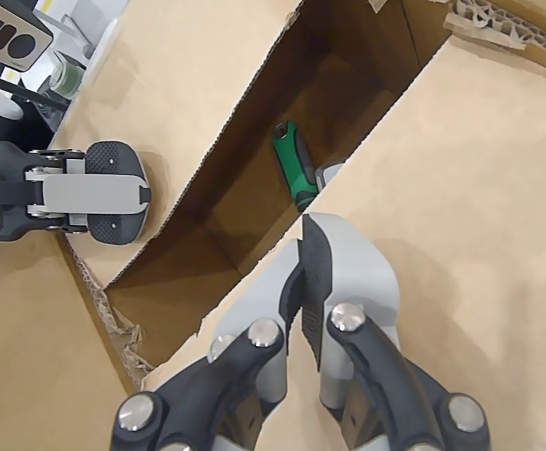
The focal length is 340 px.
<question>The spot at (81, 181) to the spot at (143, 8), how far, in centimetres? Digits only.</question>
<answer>11.4</answer>
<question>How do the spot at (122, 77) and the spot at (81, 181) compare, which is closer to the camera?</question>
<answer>spot at (81, 181)</answer>
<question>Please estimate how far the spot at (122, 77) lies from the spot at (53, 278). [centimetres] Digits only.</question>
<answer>13.4</answer>
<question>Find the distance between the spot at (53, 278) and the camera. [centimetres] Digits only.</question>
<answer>22.9</answer>
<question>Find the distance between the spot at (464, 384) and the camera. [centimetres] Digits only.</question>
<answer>10.6</answer>
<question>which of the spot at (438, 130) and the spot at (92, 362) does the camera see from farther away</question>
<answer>spot at (92, 362)</answer>
